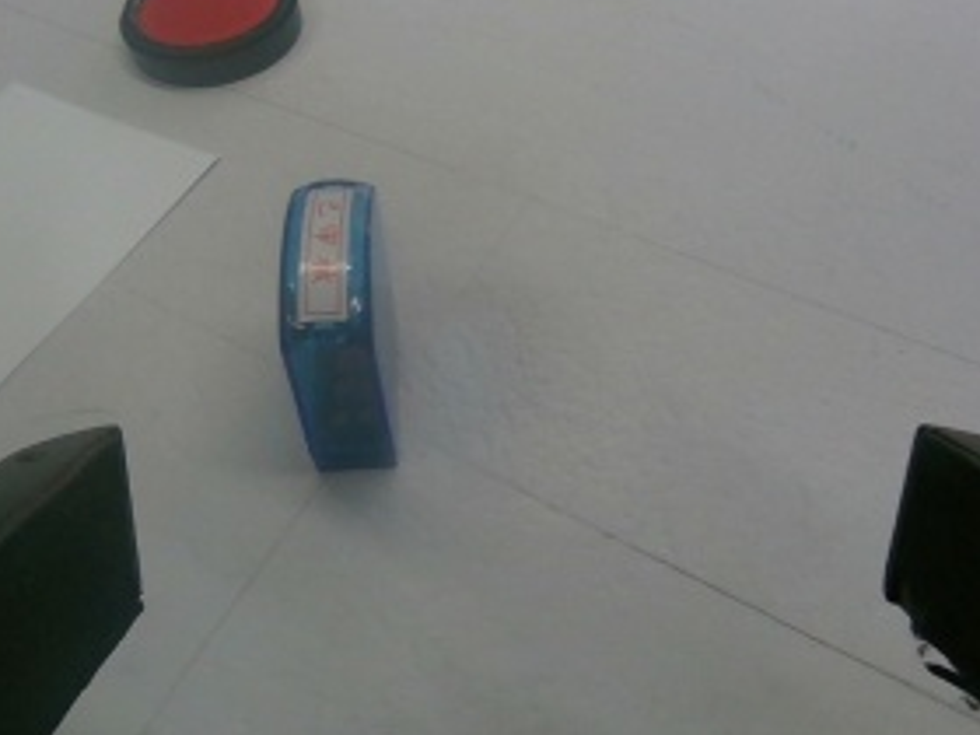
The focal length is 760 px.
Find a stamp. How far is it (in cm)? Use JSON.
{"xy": [337, 309], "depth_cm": 15.3}
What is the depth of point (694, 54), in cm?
27.6
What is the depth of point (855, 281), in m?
0.218
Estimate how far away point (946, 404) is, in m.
0.196
